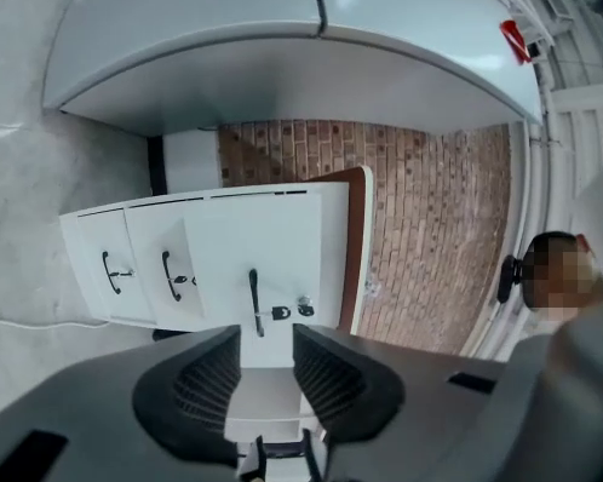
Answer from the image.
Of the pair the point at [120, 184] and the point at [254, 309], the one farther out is the point at [120, 184].
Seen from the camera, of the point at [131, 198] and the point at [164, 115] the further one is the point at [131, 198].
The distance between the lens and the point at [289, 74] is 359 mm.
